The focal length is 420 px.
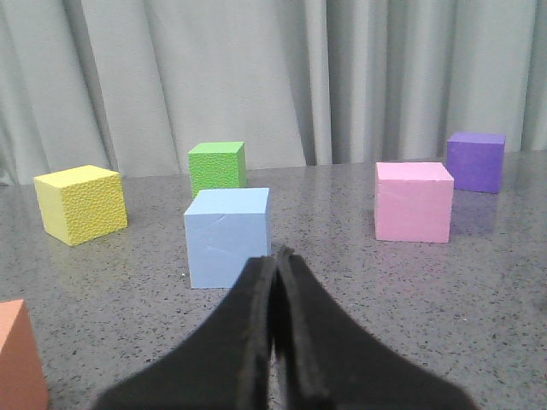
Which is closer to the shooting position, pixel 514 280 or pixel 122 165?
pixel 514 280

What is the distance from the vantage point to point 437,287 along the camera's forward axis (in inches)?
12.16

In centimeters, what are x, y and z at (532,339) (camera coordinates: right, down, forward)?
(15.2, 9.1, 24.9)

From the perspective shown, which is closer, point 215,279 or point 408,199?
point 215,279

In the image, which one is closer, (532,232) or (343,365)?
(343,365)

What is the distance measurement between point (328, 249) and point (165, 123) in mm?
354

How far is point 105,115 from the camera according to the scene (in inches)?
24.00

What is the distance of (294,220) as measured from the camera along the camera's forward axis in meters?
0.444

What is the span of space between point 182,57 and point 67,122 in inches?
7.29

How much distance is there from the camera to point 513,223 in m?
0.410

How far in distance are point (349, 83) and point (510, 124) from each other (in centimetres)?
26.6

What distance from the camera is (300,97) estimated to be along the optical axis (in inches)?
25.24

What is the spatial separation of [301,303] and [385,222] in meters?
0.308

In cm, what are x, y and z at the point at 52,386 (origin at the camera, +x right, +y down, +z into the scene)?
(-12.1, 10.9, 23.0)

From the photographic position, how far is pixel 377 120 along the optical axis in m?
0.673

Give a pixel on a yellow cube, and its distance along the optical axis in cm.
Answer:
(81, 204), 40.3 cm

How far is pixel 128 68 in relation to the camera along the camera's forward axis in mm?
582

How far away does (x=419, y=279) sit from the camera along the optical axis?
0.319m
